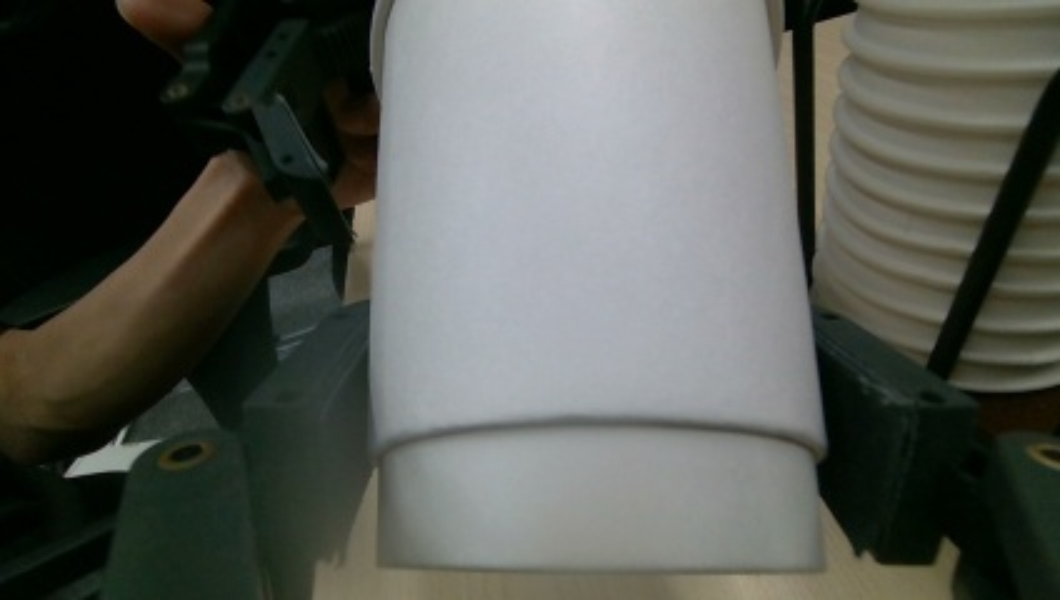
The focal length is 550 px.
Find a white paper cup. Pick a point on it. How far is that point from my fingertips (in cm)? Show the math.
Where the fingertips would meet: at (572, 331), depth ≈ 11.2 cm
White paper cup: at (588, 288), depth ≈ 5.9 cm
Ahead = object depth - fingertip depth = 5.9 - 11.2 = -5.3 cm
Right of the fingertips ≈ -0.2 cm
Down from the fingertips ≈ -0.8 cm
Total distance = sqrt(ahead^2 + right^2 + down^2) = sqrt((-5.3)^2 + (-0.2)^2 + (-0.8)^2) = 5.4 cm
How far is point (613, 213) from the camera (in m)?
0.06
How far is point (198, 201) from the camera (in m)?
0.26
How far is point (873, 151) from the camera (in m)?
0.15
